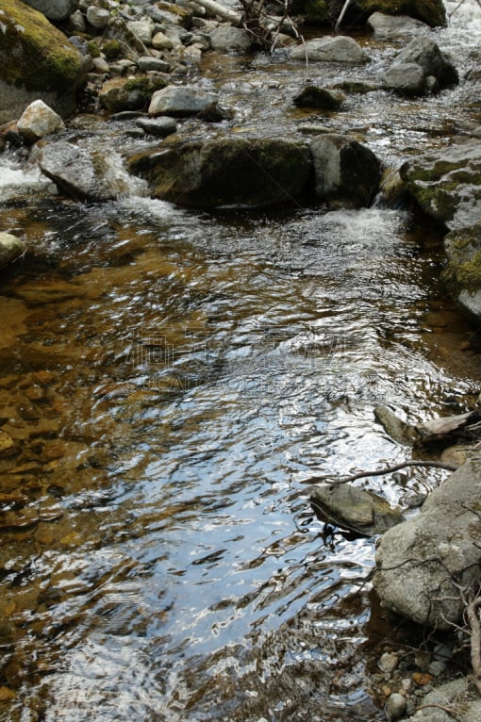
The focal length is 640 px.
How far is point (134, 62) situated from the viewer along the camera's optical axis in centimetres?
1194

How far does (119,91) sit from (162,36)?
4.17 meters

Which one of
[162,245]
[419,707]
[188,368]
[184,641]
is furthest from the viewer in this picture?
[162,245]

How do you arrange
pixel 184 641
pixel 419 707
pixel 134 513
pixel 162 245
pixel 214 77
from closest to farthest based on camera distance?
pixel 419 707
pixel 184 641
pixel 134 513
pixel 162 245
pixel 214 77

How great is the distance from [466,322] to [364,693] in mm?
3200

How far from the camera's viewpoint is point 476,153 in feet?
20.7

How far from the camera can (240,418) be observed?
153 inches

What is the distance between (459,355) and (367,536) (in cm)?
196

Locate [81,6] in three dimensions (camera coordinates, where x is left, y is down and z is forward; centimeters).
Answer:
(318, -710, 1270)

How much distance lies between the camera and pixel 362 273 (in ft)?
18.5

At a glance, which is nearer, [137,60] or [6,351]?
[6,351]

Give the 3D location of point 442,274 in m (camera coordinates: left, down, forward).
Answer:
(-1.63, -0.69, 5.13)

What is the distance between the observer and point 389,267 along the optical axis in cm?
577

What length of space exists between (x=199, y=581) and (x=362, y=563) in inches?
28.9

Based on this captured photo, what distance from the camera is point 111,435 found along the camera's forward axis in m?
3.77

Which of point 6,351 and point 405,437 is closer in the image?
point 405,437

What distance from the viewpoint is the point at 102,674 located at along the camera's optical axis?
245cm

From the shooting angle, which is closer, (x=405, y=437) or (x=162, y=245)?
(x=405, y=437)

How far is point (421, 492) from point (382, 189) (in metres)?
4.59

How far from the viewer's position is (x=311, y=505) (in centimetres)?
318

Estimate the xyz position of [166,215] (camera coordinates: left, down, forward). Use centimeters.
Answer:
(82, -161, 703)

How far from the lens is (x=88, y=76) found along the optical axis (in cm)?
1108

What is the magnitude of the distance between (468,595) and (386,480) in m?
1.02
